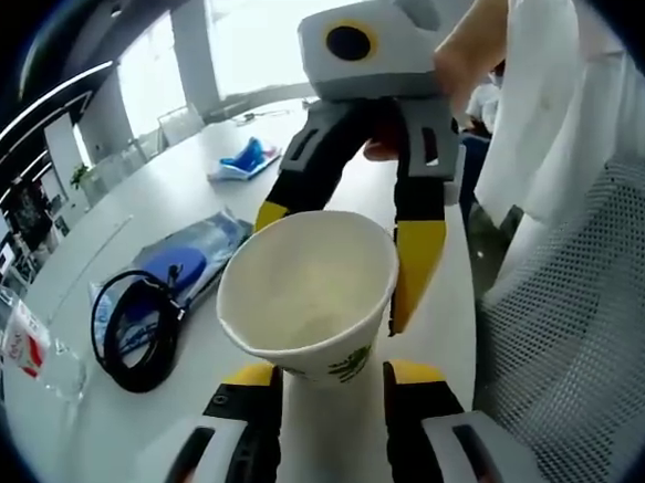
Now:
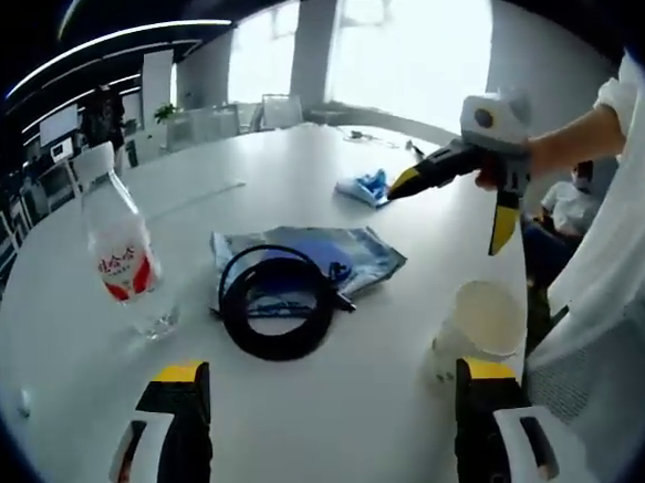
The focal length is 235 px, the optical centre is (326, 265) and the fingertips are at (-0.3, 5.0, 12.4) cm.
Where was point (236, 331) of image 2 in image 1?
[115, 372]
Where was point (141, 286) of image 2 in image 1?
[38, 360]
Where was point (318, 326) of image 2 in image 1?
[167, 342]
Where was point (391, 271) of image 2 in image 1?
[238, 247]
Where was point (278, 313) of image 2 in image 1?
[140, 341]
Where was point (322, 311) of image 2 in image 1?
[164, 325]
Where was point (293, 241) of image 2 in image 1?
[151, 258]
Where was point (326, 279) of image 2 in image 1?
[163, 289]
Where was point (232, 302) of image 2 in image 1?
[109, 344]
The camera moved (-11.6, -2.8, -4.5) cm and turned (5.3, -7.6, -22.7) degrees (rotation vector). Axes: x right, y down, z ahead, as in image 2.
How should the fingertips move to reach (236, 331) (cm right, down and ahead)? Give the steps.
Same point in image 1: (115, 372)
Lens distortion: too large to triangulate
Depth ≈ 19.1 cm
Right of the camera ≈ -8.0 cm
Down from the camera ≈ 5.9 cm
From the fingertips = (right, down, depth) - fingertips = (-8.0, 5.9, 19.1) - (-0.3, 5.0, 12.4) = (-7.7, 0.9, 6.7) cm
Between the fingers? no
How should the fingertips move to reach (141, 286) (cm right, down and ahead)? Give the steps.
Same point in image 1: (38, 360)
Lens distortion: too large to triangulate
Depth ≈ 13.7 cm
Right of the camera ≈ -14.1 cm
Down from the camera ≈ 1.6 cm
From the fingertips = (right, down, depth) - fingertips = (-14.1, 1.6, 13.7) - (-0.3, 5.0, 12.4) = (-13.8, -3.4, 1.3) cm
Between the fingers? no
